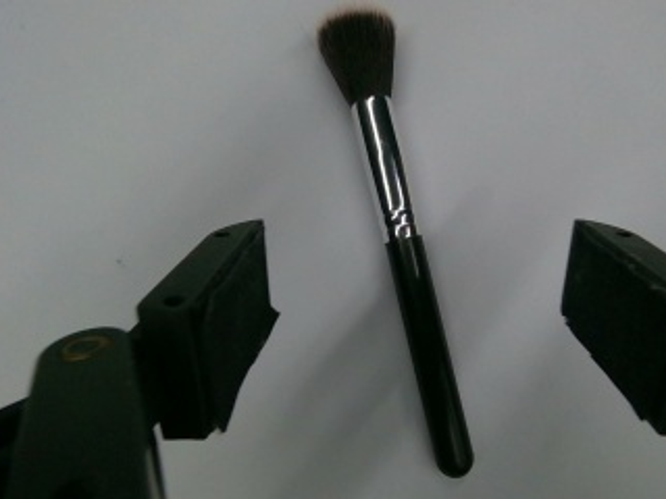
**Question:** I need the width of the handle at (440, 396). Tell me briefly.
**Answer:** roughly 12 mm

**Question:** Depth of the handle at (440, 396) from the viewer? Tell me briefly.
**Answer:** The camera is 138 mm from the handle at (440, 396).

**Question:** Need depth of the makeup brush at (356, 34) from the camera. Tell me briefly.
**Answer:** Looks like 140 mm.

**Question:** How far does the handle at (440, 396) extend at its longest? Tell me briefly.
**Answer:** Approximately 74 mm.

